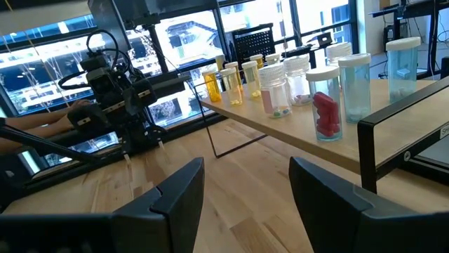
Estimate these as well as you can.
1. Along the gripper's pointing direction, would the ribbed white cap at (271,74) lie beyond a 40 cm advance?
no
2. Calculate the end-effector-frame translation, excluding approach, that aligns the gripper with the ribbed white cap at (271,74). Answer in cm.
4.0 cm to the right and 1.9 cm up, then it's aligned.
